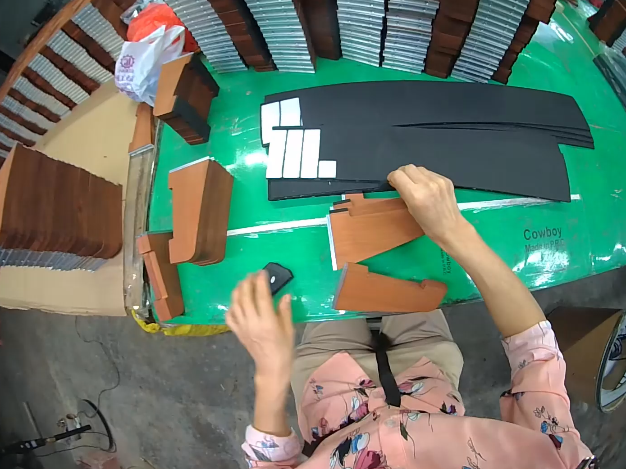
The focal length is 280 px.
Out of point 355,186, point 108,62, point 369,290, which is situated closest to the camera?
point 369,290

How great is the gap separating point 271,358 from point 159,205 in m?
0.378

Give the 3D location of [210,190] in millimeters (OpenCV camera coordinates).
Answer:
(-154, -67, 394)

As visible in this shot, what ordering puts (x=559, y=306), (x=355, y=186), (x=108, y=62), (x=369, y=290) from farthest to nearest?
1. (x=559, y=306)
2. (x=108, y=62)
3. (x=355, y=186)
4. (x=369, y=290)

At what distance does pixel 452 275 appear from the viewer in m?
0.385

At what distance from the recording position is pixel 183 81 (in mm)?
410

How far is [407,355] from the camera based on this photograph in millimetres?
465

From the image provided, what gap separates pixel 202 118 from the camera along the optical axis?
0.487 metres

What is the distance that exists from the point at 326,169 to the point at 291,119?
11.9 cm

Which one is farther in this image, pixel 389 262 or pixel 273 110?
pixel 273 110

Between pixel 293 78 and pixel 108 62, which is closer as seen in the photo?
pixel 293 78

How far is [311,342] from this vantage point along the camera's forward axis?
538 mm

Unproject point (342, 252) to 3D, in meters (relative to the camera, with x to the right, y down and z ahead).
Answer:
(0.040, 0.025, 0.378)

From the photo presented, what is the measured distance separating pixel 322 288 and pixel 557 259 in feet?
1.441

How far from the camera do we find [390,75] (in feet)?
1.525

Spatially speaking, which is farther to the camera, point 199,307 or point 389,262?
point 199,307

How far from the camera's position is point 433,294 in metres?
0.360

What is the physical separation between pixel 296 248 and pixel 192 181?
194 mm

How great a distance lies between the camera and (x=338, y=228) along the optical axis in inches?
15.11

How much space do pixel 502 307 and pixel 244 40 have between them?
23.22 inches

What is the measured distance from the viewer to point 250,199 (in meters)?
0.460

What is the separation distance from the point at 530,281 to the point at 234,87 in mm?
693

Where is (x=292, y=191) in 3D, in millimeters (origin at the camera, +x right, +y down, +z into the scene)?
(-31, -68, 430)
